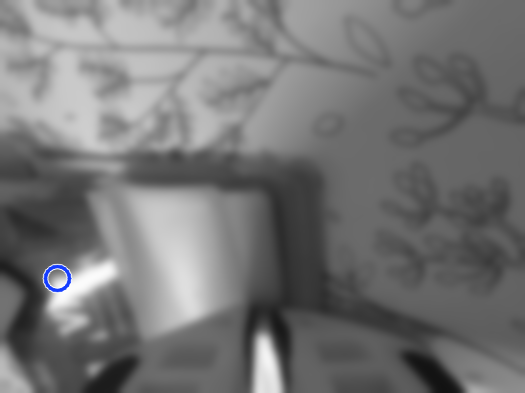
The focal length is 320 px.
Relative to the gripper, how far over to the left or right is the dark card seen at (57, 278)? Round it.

Just about 3 inches to the left.

